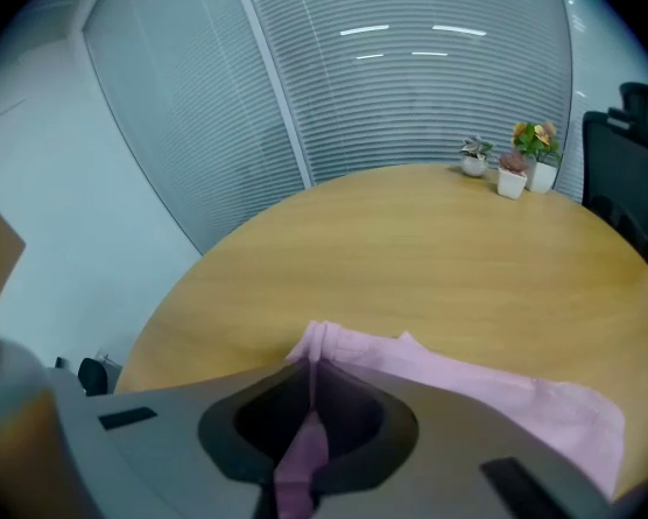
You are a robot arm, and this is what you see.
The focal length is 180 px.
Q: Depth reading at the point at <464, 336>?
A: 10.3 cm
Q: Is the point at <450, 297> nearer the camera than the point at <267, 126>, or is it the reverse?
A: The point at <450, 297>
Q: The point at <210, 223> closer than 45 cm to the lens?
A: No
Q: From the point at <464, 336>, how far is the point at <297, 114>?
A: 76.5 cm
Q: How distant is the point at <267, 126> from the point at <168, 281>?
A: 131.4 cm
